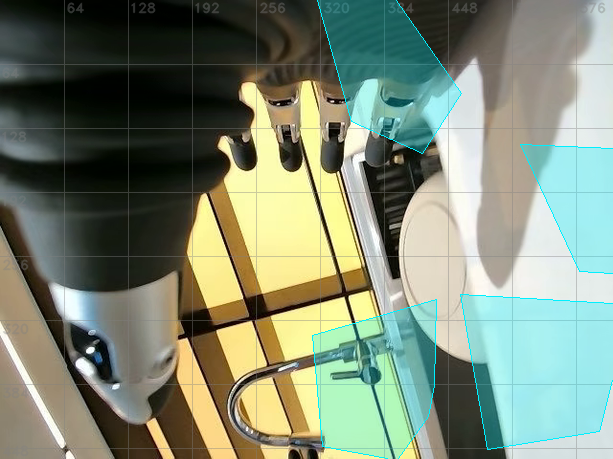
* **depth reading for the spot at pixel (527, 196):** 3 inches.
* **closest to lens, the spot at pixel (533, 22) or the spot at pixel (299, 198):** The spot at pixel (533, 22).
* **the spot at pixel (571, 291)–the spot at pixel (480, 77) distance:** 2 inches.
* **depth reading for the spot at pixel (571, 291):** 3 inches.
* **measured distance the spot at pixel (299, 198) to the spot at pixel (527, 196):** 24 inches.
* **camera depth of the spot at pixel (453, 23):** 3 inches.
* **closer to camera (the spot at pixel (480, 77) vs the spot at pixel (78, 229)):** The spot at pixel (78, 229).
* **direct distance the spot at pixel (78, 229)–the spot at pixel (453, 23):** 4 inches.
